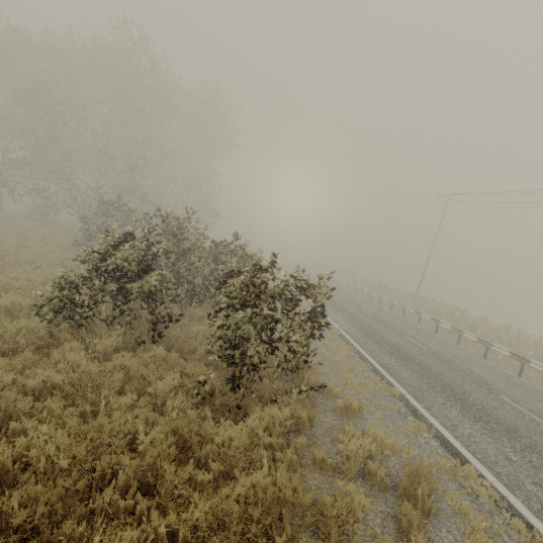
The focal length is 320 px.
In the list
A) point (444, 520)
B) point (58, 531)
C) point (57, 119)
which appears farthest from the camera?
point (57, 119)

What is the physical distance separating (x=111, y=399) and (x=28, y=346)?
2445 mm

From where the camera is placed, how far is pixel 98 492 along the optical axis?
382 centimetres

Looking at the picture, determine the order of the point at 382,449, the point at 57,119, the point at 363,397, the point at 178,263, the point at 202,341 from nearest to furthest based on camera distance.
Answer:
the point at 382,449 → the point at 363,397 → the point at 202,341 → the point at 178,263 → the point at 57,119

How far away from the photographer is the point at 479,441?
22.1ft

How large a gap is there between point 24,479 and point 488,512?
6.32m

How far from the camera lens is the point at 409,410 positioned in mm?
7885

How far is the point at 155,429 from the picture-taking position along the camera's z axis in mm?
4613

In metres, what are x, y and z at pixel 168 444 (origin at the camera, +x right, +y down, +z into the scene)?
(-1.37, 2.31, 4.50)

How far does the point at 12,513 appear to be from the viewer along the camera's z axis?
11.1 ft

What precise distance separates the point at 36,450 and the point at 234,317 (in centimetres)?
305

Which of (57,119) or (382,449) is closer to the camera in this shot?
(382,449)

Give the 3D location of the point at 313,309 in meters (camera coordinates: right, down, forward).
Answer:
(0.97, 0.85, 7.25)

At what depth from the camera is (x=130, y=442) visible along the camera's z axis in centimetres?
492

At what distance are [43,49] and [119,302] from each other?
25936 mm

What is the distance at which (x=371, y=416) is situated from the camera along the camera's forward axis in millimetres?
7240

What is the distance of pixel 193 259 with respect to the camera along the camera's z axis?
11475 millimetres

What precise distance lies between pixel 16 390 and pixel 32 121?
80.4 ft

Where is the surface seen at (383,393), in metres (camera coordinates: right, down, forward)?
(3.00, 3.24, 8.62)

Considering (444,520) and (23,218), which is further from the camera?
(23,218)

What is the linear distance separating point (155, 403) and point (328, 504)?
11.5 feet

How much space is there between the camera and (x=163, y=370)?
6754 mm
